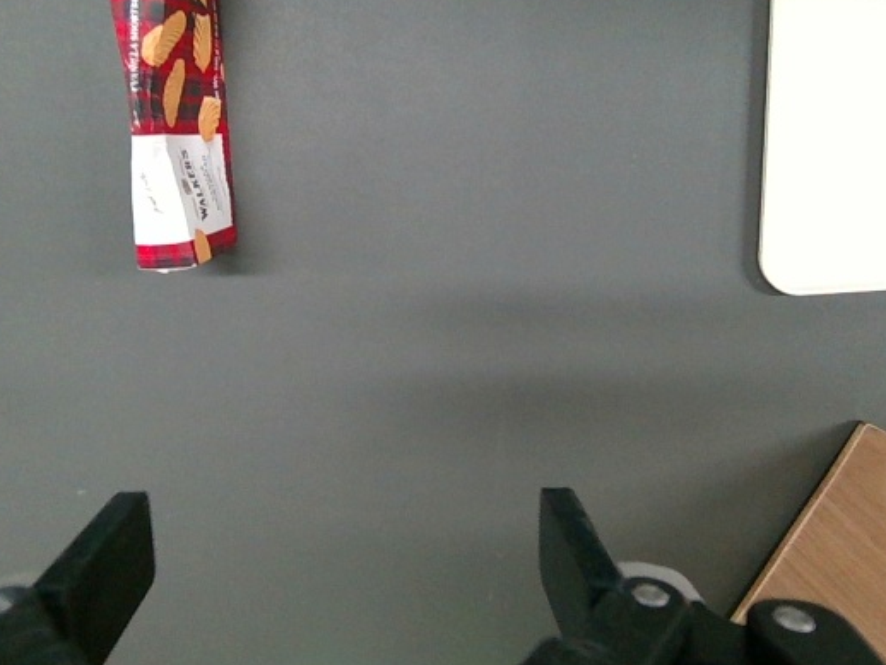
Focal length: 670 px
three-part gripper move to the red cookie box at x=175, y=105 (inches; count right and up and forward as positive)	[-5, +5, +13]
